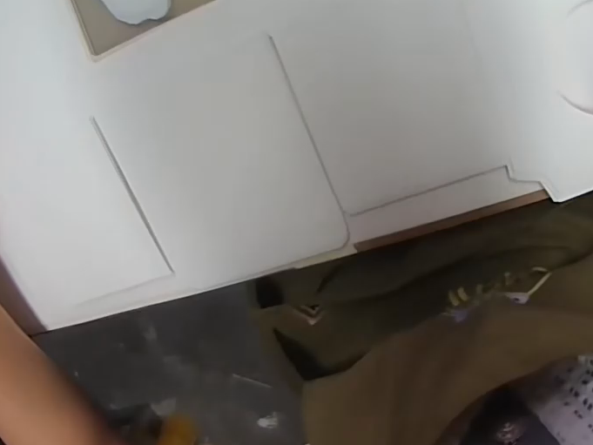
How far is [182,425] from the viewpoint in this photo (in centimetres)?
146.5

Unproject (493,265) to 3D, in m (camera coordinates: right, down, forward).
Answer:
(0.131, 0.030, 0.343)

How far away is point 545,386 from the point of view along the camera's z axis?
0.245m

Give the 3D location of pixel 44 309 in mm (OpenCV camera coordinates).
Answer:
(-187, 65, 362)

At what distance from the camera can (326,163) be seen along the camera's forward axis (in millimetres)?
288

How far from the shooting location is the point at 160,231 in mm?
317

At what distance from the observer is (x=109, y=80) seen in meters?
0.280

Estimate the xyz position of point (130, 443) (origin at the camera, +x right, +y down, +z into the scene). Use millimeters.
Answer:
(-472, 605, 1349)

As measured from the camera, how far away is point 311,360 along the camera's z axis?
38.9 centimetres

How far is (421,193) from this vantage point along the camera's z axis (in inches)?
11.42

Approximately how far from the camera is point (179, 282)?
13.17 inches

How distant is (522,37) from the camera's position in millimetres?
244
